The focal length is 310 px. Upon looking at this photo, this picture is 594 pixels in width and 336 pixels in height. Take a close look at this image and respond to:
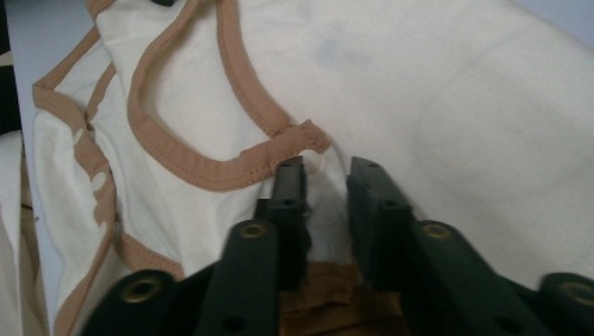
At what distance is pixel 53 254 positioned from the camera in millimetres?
132

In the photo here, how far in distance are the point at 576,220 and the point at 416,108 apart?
0.201 ft

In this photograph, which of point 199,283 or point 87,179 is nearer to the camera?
point 199,283

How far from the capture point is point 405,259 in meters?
0.068

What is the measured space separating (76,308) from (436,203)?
11.8 centimetres

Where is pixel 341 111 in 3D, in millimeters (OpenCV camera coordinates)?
(18, -23, 121)

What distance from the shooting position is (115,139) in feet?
0.451

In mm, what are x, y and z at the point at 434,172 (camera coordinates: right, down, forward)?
(48, 1, 104)

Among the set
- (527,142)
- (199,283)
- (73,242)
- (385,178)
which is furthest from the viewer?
(73,242)

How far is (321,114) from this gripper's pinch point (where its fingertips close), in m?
0.031

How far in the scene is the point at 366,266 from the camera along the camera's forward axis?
0.246 ft

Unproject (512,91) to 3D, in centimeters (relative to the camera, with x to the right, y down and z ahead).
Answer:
(8.1, -2.9, 11.4)

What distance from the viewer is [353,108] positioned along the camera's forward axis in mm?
119

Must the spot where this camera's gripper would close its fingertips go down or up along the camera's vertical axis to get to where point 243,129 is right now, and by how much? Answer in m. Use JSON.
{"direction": "up", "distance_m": 0.023}

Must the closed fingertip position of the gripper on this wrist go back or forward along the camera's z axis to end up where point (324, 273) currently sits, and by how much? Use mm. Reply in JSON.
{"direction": "back", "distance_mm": 29}

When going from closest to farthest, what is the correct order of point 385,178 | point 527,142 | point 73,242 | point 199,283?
point 199,283, point 385,178, point 527,142, point 73,242

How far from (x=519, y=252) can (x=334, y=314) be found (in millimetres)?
56

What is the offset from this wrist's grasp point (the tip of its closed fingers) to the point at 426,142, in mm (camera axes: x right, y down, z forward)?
(40, -18, 0)

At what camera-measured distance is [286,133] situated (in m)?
0.106

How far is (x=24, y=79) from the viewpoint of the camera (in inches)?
7.52

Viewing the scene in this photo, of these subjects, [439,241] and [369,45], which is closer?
[439,241]

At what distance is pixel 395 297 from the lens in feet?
0.261

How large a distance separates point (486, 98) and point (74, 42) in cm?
23.6

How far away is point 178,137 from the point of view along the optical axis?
0.126m

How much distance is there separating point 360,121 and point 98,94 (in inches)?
5.53

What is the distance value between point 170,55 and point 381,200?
0.134 metres

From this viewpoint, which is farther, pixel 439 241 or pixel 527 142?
pixel 527 142
